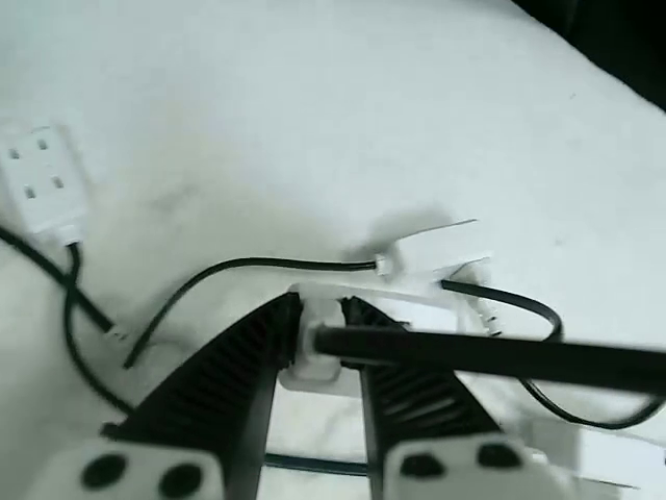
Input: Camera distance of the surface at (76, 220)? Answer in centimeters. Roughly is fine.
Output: About 21 cm.
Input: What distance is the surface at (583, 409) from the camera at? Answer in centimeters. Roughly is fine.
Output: Maybe 24 cm.
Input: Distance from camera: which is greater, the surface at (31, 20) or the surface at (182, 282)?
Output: The surface at (31, 20) lies farther out.
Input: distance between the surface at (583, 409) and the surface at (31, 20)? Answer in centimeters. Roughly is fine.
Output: Best guess: 36 cm.
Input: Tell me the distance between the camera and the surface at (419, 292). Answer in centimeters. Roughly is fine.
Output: The depth is 24 cm.
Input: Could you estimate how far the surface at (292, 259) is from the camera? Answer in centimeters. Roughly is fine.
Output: 24 cm, roughly.
